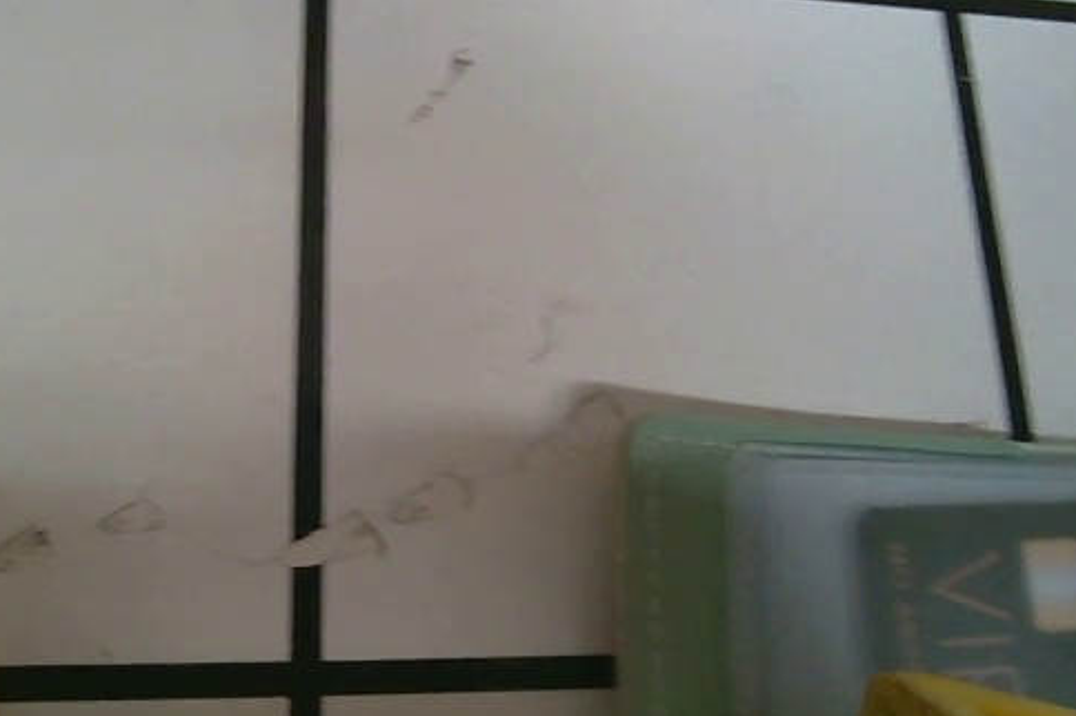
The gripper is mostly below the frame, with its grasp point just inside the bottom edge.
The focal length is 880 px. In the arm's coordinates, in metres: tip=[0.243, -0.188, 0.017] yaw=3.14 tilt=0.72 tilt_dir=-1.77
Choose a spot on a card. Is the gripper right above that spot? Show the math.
Card: at (1017, 568)
Spot straight below the gripper: (408, 704)
Offset right in the image ≈ 0.078 m
Offset up in the image ≈ 0.016 m
Image right, in the arm's axes = (cos(yaw), sin(yaw)) = (cos(3.14), sin(3.14)) = (-1.000, 0.002)
Image up, in the arm's axes = (-sin(yaw), cos(yaw)) = (-0.002, -1.000)
Move = offset right * image right + offset up * image up = 0.078 * (-1.000, 0.002) + 0.016 * (-0.002, -1.000) = (-0.078, -0.016) m
Target = tip + move = (0.243, -0.188) + (-0.078, -0.016) = (0.165, -0.204) m
Length of the move = sqrt((-0.078)^2 + (-0.016)^2) = 0.080 m
Lined up (within 0.02 m)? 0.080 >= 0.02, so no
